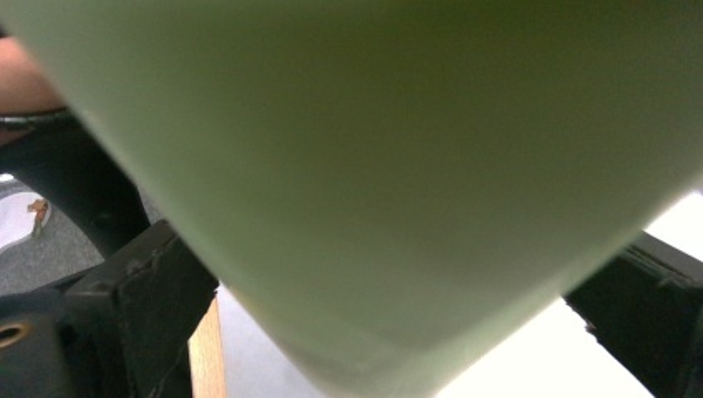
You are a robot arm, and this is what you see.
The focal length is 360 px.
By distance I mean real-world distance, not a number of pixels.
Between the spot at pixel (138, 208) and the spot at pixel (65, 194), the distance is 7.0cm.
Measured point to point, the spot at pixel (45, 254) and the spot at pixel (168, 259) are 110.6cm apart.
How much farther the spot at pixel (50, 150) is than the spot at pixel (168, 259) from the camera: 19.1cm.
The spot at pixel (45, 254) appears at a camera distance of 89.5cm.
Of the spot at pixel (138, 208) and the spot at pixel (223, 309), the lower depth value goes to the spot at pixel (223, 309).
Of the two, the spot at pixel (65, 194) and the spot at pixel (33, 155), the one nearest the camera is the spot at pixel (33, 155).
